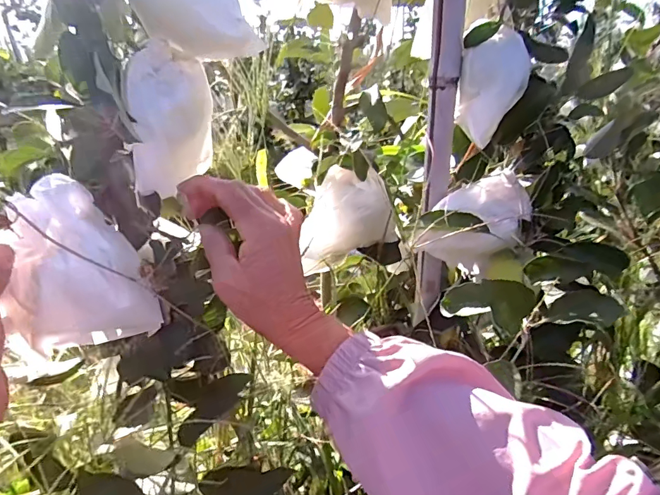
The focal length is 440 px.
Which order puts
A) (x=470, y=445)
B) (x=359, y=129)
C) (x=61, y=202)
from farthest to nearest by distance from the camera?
(x=359, y=129) > (x=61, y=202) > (x=470, y=445)

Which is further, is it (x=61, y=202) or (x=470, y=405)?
(x=61, y=202)

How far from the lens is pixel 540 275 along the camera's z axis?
36.7cm

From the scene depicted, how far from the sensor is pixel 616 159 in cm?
48.7

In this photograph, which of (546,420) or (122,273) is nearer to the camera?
(546,420)

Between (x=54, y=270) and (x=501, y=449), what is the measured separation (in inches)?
12.57

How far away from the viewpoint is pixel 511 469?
0.836 feet

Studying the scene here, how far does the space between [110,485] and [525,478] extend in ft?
1.051

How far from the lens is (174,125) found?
1.197 feet

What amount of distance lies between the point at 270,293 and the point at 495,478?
7.30 inches

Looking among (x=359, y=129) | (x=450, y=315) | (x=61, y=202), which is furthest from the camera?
(x=359, y=129)

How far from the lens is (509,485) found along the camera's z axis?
0.825 ft

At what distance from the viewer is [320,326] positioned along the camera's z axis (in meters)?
0.313

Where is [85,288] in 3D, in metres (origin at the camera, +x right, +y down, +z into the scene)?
(-0.175, 0.030, 0.331)

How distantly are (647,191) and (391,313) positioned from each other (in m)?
0.336

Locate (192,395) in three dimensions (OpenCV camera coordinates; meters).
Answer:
(-0.139, 0.151, 0.461)

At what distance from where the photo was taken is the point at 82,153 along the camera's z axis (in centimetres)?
34.9

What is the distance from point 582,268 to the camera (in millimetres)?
353

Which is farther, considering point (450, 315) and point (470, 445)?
point (450, 315)

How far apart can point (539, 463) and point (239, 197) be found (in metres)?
0.259

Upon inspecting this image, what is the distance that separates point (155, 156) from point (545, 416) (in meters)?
0.346

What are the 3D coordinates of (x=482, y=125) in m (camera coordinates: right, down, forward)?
(0.144, -0.115, 0.406)

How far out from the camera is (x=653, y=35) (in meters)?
0.505
